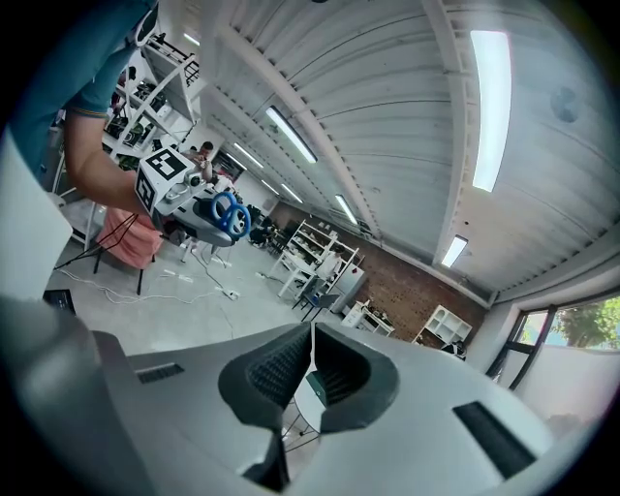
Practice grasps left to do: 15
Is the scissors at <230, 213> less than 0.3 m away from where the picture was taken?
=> yes
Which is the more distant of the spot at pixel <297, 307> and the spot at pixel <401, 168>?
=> the spot at pixel <297, 307>
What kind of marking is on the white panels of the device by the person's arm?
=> The panels carry blocky black-and-white square markers.
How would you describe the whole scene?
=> A tilted fisheye view looks out over a gripper into a large room with a pale ribbed ceiling and long bright lights. Shelves, furniture and loose cables are spread around the pale floor, with a brick wall at the back. Someone in a teal top is on the left, and a window on the right shows greenery outside.
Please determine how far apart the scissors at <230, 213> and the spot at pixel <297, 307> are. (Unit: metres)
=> 3.34 m
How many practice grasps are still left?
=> 15 grasps
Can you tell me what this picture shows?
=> It is a wide-angle view past a gripper's dark jaws into a bright workshop-like room, with a person's arm beside another device on the left.
